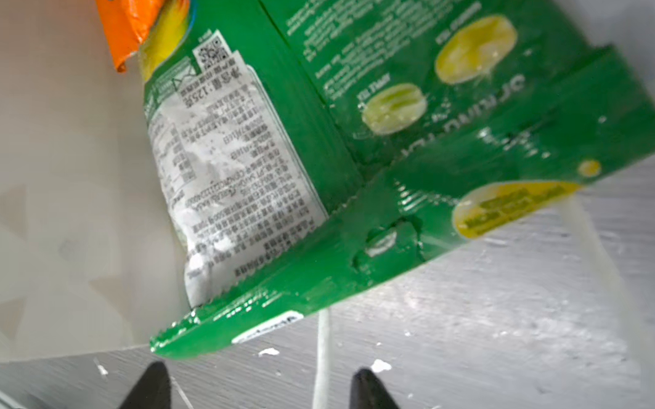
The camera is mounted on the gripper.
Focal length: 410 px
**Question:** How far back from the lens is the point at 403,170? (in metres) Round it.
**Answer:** 0.12

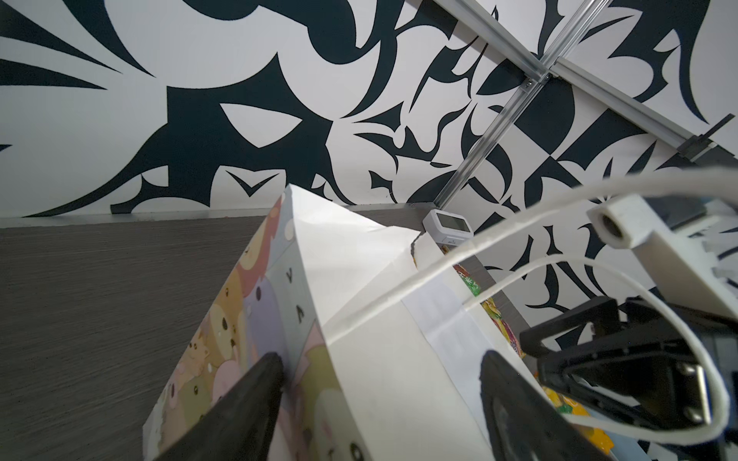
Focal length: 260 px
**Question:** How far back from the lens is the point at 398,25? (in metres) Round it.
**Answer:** 0.40

